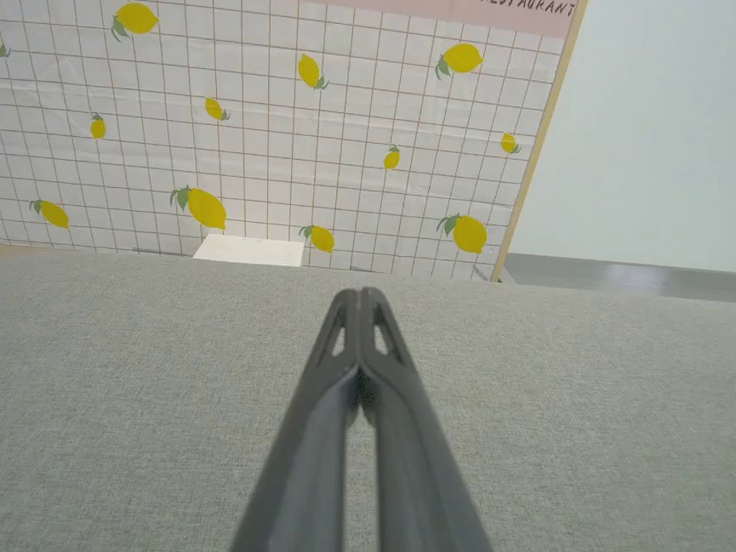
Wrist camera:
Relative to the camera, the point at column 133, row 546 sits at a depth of 18.8 centimeters.
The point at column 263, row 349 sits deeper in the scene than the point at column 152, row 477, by 9.6 centimeters.
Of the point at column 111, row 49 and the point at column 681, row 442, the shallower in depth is the point at column 681, row 442.
